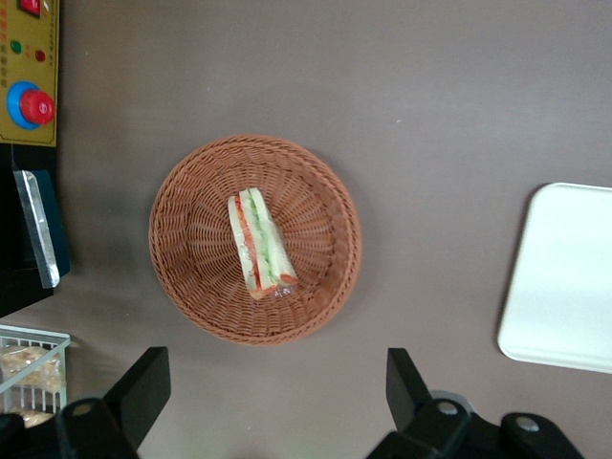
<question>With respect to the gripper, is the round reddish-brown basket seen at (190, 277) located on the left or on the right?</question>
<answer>Left.</answer>
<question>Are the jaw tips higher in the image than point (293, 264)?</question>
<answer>No.</answer>
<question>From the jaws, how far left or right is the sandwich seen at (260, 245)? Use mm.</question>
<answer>Left 46mm.</answer>
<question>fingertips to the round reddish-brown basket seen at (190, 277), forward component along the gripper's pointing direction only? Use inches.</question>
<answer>15.1in.</answer>
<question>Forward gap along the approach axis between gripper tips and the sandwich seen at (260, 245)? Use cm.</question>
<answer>29.9cm.</answer>
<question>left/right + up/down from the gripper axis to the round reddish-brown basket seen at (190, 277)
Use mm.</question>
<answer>Left 162mm, down 77mm.</answer>
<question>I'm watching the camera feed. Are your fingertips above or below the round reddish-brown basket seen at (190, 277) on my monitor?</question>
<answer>Below.</answer>
